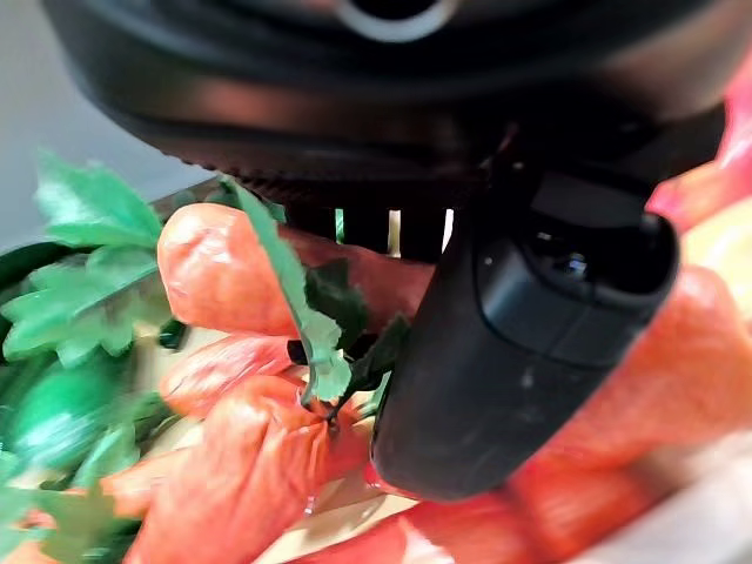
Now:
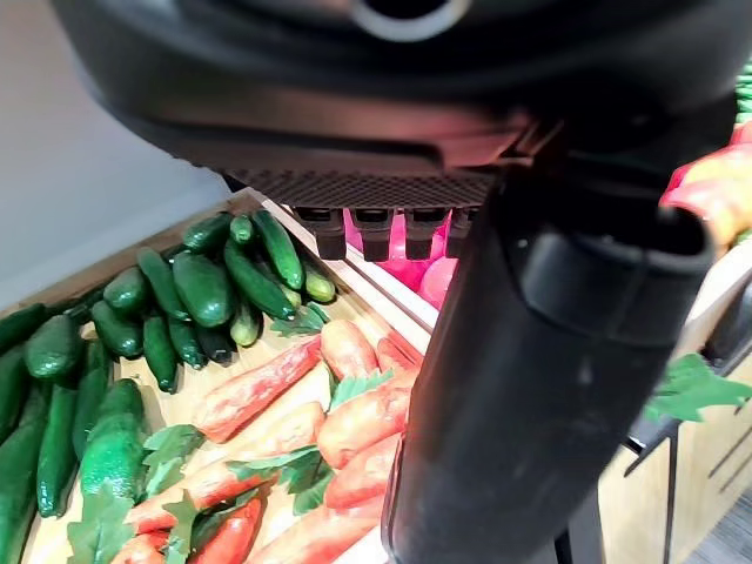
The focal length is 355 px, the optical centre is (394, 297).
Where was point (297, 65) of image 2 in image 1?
on the gripper
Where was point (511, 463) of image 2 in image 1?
on the gripper
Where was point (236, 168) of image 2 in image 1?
on the gripper
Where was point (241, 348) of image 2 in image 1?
hidden
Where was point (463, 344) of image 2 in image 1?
on the gripper
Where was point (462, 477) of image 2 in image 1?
on the gripper
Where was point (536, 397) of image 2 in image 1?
on the gripper
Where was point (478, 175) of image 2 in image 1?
on the gripper
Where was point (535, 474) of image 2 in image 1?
on the gripper
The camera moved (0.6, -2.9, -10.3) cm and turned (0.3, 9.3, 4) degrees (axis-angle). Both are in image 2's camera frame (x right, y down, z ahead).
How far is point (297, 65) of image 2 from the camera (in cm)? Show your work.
Same point in image 1: it moves with the camera, so can't triangulate
Estimated depth ≈ 4.3 cm
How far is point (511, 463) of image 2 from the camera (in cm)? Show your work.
Same point in image 1: it moves with the camera, so can't triangulate
Estimated depth ≈ 6.9 cm
